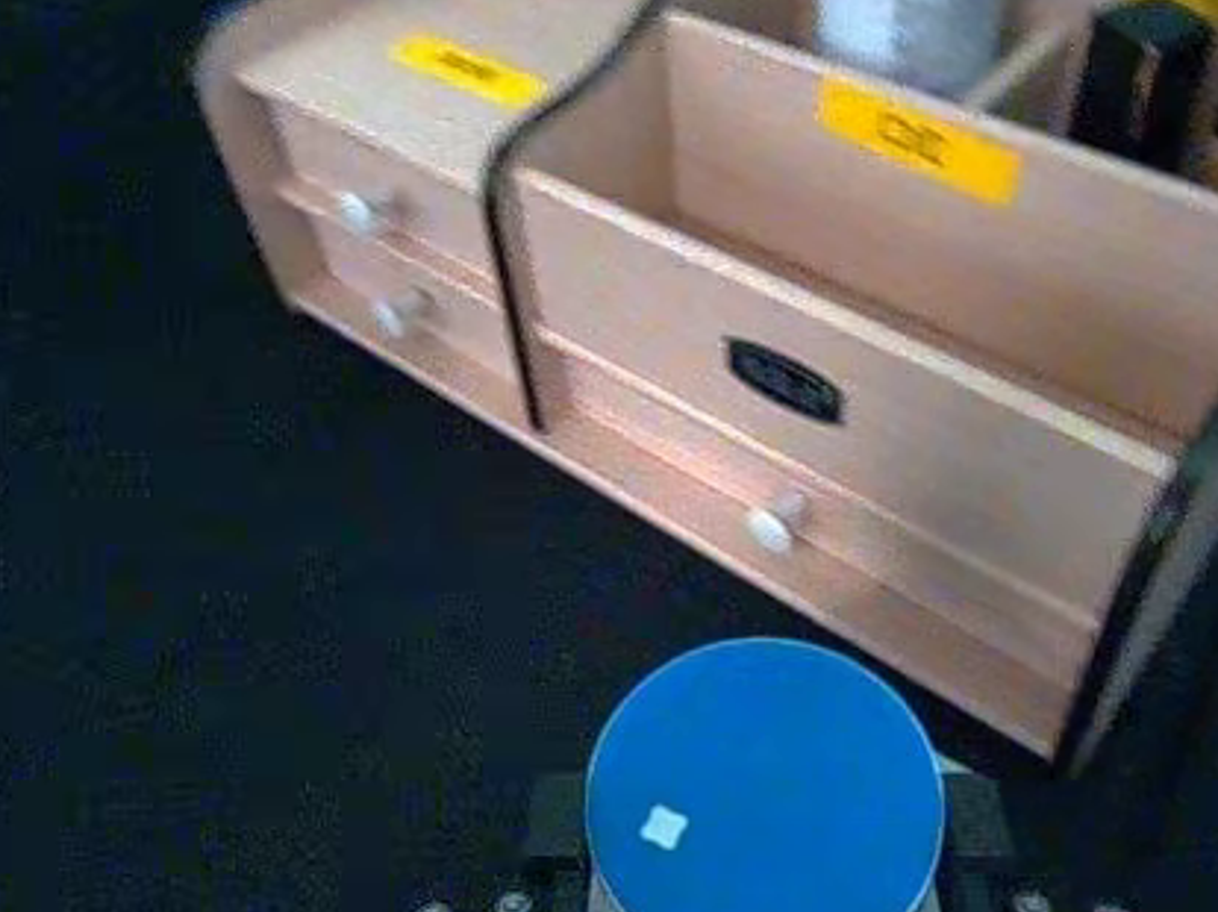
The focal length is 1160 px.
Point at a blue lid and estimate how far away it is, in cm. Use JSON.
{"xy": [766, 810], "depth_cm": 14.8}
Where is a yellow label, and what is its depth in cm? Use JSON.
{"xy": [878, 125], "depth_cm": 26.3}
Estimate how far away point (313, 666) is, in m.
0.286
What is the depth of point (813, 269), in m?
0.306
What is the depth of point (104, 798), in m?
0.265
